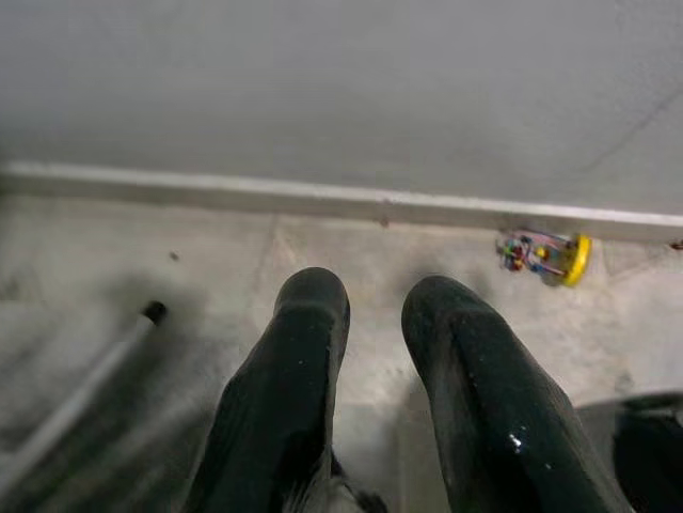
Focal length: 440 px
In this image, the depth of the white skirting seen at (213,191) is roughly 65 cm.
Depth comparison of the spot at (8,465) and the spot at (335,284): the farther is the spot at (8,465).
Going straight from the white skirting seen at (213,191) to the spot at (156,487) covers 43 cm.
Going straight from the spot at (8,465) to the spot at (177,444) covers 20 cm.
